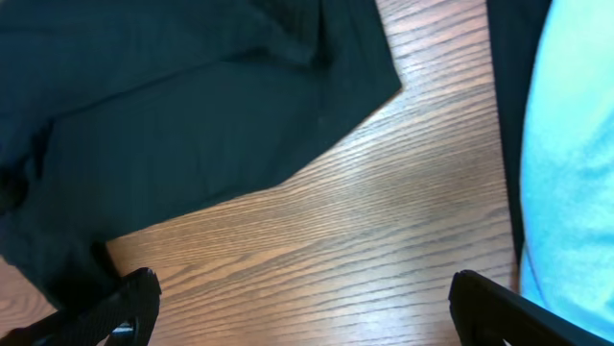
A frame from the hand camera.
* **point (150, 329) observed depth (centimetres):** 8.9
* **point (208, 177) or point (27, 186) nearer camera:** point (208, 177)
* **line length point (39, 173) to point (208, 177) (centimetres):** 25.9
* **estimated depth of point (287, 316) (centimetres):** 31.9
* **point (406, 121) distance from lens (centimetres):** 25.1
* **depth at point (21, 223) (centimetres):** 42.1
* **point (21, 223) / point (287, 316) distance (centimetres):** 39.1
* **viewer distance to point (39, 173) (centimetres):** 40.1
